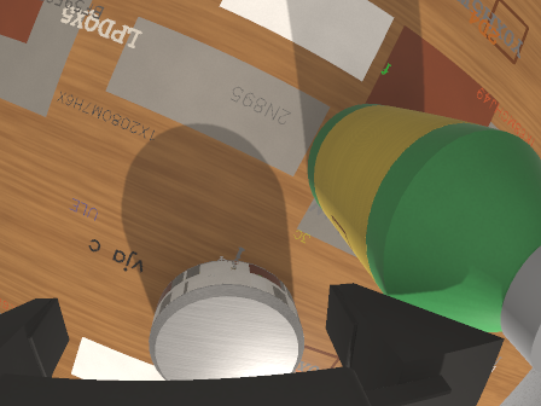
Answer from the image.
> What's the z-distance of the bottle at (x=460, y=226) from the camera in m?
0.08
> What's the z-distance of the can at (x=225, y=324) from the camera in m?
0.18
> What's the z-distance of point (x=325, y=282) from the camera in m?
0.22
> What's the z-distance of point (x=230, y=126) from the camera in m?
0.18
